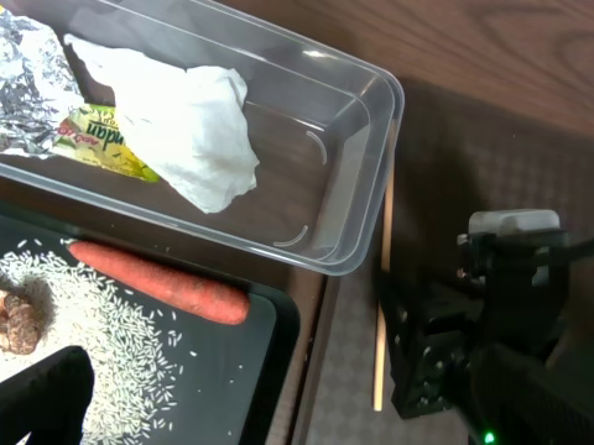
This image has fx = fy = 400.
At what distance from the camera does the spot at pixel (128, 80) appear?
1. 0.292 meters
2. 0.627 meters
1
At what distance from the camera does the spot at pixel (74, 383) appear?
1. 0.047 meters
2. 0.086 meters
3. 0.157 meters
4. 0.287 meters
2
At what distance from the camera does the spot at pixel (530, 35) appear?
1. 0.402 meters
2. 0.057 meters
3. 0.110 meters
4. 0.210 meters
1
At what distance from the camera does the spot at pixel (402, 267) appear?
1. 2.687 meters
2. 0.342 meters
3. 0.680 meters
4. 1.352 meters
2
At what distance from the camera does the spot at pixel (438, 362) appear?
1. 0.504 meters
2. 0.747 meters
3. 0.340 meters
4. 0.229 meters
4
